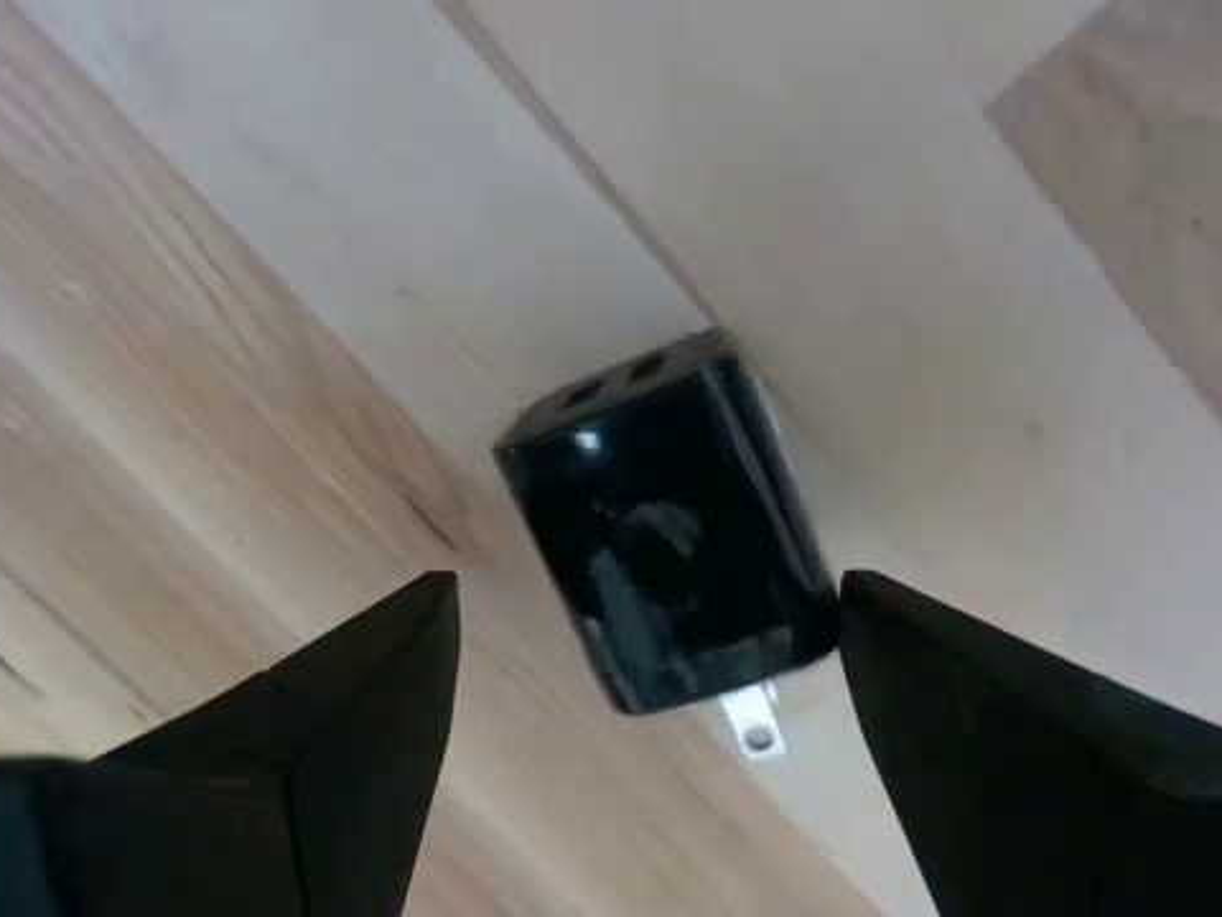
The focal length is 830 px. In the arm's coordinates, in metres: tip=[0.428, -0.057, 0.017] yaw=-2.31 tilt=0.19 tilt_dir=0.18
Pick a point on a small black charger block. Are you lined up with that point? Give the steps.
Small black charger block: at (640, 459)
Where the gripper would land: (657, 610)
Gap right in the picture ≈ -0.002 m
Gap up in the picture ≈ 0.023 m
Picture right, in the arm's axes = (cos(yaw), sin(yaw)) = (cos(-2.31), sin(-2.31)) = (-0.674, -0.739)
Picture up, in the arm's axes = (-sin(yaw), cos(yaw)) = (0.739, -0.674)
Move = gap right × picture right + gap up × picture up = -0.002 × (-0.674, -0.739) + 0.023 × (0.739, -0.674) = (0.018, -0.014) m
New position = tip + move = (0.428, -0.057) + (0.018, -0.014) = (0.446, -0.071) m
Distance to move = √(0.018² + (-0.014)²) = 0.023 m
Lined up (within 0.02 m)? 0.023 ≥ 0.02, so no
